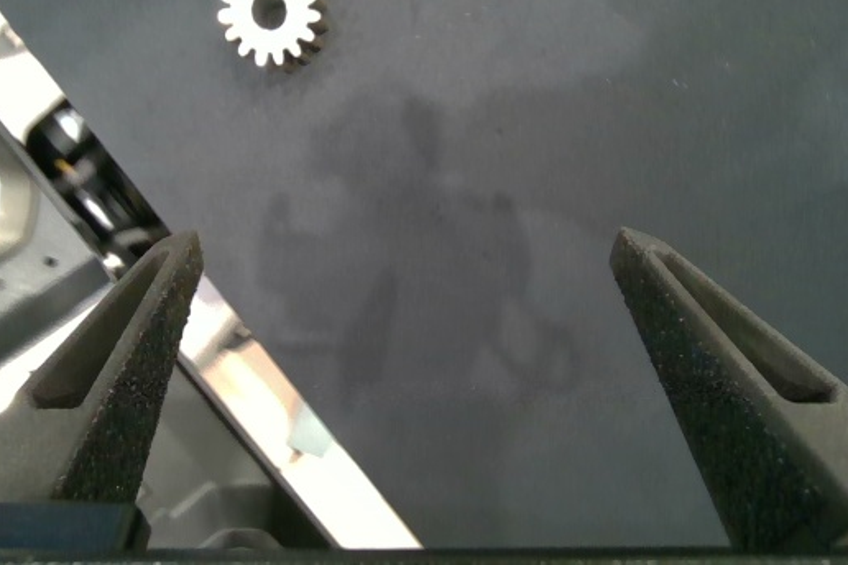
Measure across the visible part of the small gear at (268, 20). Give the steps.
True size ≈ 4.2 cm
Edges: (219, 20), (321, 20)
Size in pixels = 321 − 219 = 102 px
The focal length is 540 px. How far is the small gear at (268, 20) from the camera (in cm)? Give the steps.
Distance from the camera = focal length × true size ÷ size in pixels = 540 × 4.2 ÷ 102 = 22.2 cm
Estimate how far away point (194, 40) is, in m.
0.245
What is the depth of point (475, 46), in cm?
23.5
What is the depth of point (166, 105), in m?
0.254
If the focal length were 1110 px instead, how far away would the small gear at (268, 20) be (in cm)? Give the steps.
Distance from the camera = focal length × true size ÷ size in pixels = 1110 × 4.2 ÷ 102 = 45.7 cm
